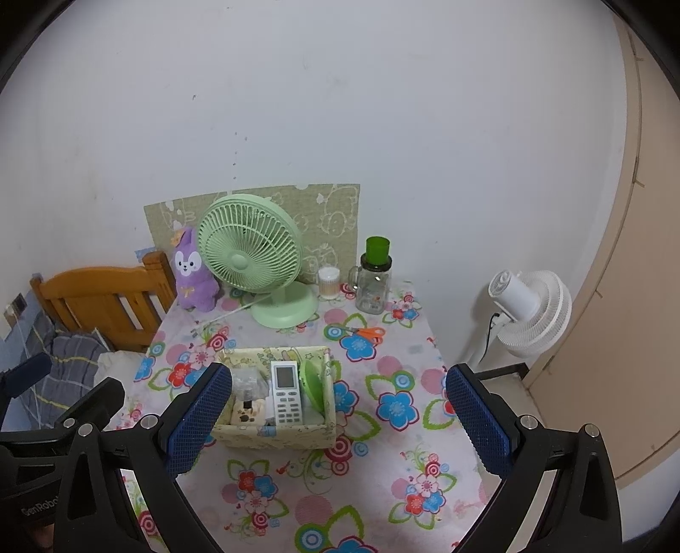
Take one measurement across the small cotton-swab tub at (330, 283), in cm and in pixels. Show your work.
True span ~ 8.7 cm
Edge pixels: (328, 266), (330, 299)
Span in pixels = sqrt((330 - 328)**2 + (299 - 266)**2) = 33 px
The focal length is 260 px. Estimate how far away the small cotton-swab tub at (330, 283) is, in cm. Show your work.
Depth = focal length * true span / span in pixels = 260 * 8.7 / 33 = 68.5 cm
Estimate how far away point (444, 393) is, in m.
0.463
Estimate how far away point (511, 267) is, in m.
0.776
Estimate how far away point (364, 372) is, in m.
0.511
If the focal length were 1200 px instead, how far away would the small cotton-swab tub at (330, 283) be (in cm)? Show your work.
Depth = focal length * true span / span in pixels = 1200 * 8.7 / 33 = 316.4 cm
